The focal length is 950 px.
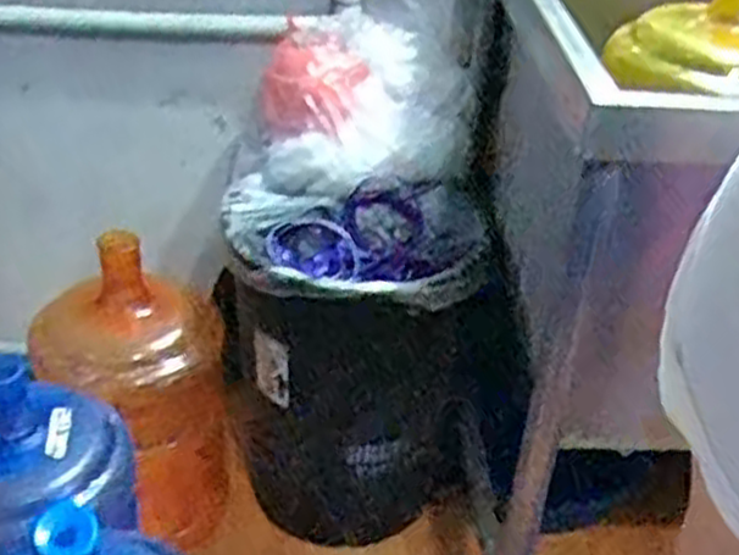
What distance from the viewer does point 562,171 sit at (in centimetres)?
125.3

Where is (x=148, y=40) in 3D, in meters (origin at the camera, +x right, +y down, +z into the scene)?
(-0.320, -0.343, 1.394)

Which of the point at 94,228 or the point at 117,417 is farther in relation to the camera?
the point at 94,228

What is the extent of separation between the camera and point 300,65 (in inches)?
53.67

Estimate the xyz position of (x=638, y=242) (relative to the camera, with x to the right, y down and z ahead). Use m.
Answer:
(0.255, -0.034, 0.891)

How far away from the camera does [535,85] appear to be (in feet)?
4.277

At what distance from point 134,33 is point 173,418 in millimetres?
561

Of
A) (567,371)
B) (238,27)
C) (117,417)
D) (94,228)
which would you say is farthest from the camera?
(94,228)

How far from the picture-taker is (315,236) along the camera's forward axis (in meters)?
1.307

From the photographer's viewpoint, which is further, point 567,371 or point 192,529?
point 192,529

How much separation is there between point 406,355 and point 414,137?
299mm

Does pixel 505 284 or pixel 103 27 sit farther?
pixel 103 27

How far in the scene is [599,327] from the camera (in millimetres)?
895

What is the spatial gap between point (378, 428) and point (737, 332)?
1.076 metres

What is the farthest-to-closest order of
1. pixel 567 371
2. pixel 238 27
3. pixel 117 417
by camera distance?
pixel 238 27 → pixel 117 417 → pixel 567 371

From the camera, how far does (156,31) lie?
1415mm

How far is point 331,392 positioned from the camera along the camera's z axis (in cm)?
130.6

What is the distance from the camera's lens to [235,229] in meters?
1.228

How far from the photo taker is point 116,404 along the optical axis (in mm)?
1217

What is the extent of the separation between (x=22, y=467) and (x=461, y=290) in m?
0.566

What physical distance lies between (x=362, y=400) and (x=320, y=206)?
28.0 centimetres

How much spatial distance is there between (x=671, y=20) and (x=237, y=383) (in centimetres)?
70.4

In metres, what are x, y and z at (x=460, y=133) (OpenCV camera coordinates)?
(0.127, -0.200, 1.320)
